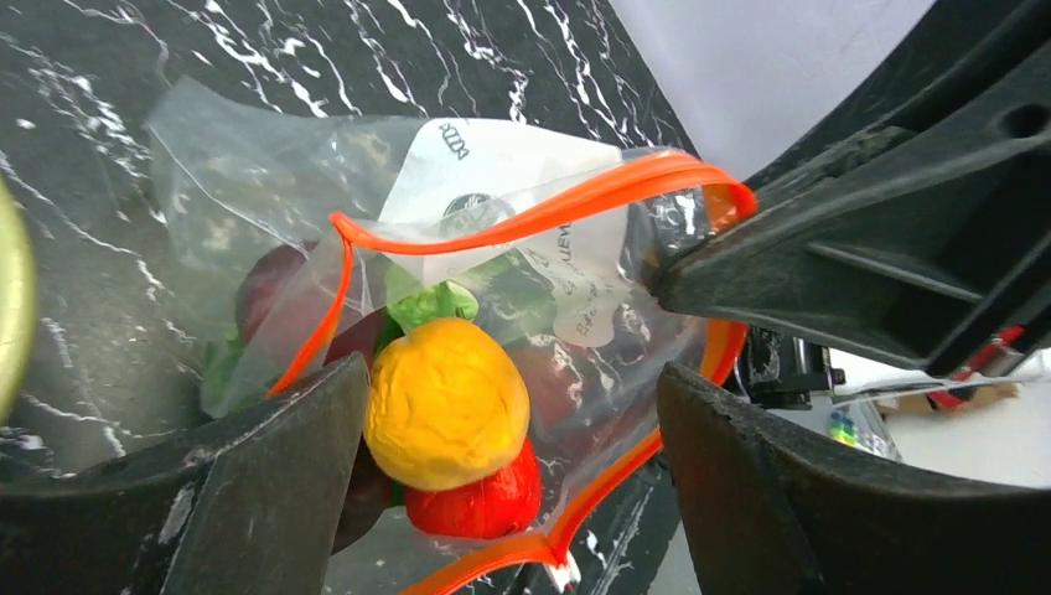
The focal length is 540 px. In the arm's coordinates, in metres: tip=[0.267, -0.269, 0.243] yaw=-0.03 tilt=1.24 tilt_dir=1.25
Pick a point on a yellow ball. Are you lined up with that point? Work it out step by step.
Yellow ball: pixel (446, 412)
Going straight down, the gripper lands at: (450, 380)
Gap right in the image ~ 0.000 m
Gap up in the image ~ -0.010 m
Image right, in the arm's axes = (cos(yaw), sin(yaw)) = (cos(-0.03), sin(-0.03)) = (1.000, -0.030)
Image up, in the arm's axes = (-sin(yaw), cos(yaw)) = (0.030, 1.000)
Move = gap right * image right + gap up * image up = 0.000 * (1.000, -0.030) + (-0.010) * (0.030, 1.000) = (0.000, -0.010) m
New position = tip + move = (0.267, -0.269) + (0.000, -0.010) = (0.267, -0.279) m
Length of the move = sqrt(0.000**2 + (-0.010)**2) = 0.010 m
Lined up (within 0.02 m)? 0.010 < 0.02, so yes
